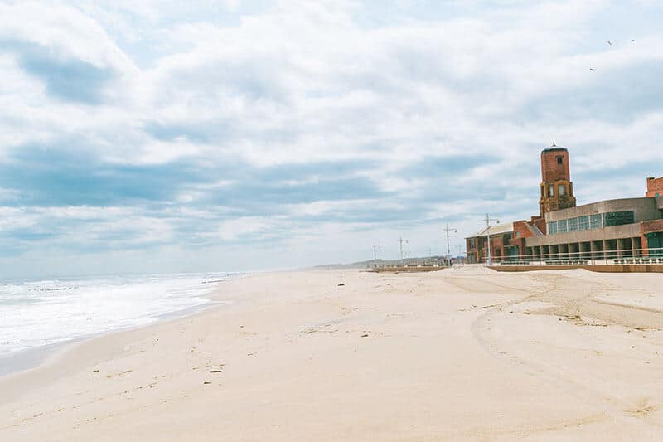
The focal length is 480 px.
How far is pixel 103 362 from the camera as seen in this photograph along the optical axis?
11039 millimetres

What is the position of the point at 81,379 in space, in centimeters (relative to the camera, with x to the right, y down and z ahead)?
(-487, 308, 932)

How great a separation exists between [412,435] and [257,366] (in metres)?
4.15

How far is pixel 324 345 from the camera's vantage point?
29.8 feet

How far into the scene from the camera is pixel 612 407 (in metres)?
4.62

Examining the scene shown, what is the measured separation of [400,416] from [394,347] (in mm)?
3532

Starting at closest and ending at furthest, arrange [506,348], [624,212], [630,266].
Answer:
[506,348] → [630,266] → [624,212]

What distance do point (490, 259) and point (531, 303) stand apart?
160 feet

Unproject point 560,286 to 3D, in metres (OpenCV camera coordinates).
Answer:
(9.78, 2.79, 20.41)

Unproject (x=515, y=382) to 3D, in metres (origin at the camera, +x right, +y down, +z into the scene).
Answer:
(2.13, 1.87, 5.54)

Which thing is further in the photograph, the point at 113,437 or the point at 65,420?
the point at 65,420

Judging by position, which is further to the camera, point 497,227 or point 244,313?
point 497,227

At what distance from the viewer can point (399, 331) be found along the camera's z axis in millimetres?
10078

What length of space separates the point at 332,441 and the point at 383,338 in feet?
16.9

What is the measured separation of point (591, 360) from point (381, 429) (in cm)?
391

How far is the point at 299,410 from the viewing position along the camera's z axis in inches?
198

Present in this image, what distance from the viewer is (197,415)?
5227 millimetres

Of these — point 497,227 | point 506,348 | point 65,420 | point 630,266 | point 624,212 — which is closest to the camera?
point 65,420

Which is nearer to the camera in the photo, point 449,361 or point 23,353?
point 449,361

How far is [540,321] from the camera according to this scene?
34.7 ft

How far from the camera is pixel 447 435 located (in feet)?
13.5

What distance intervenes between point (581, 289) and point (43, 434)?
60.7 ft

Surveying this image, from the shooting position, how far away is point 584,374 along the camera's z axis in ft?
19.2
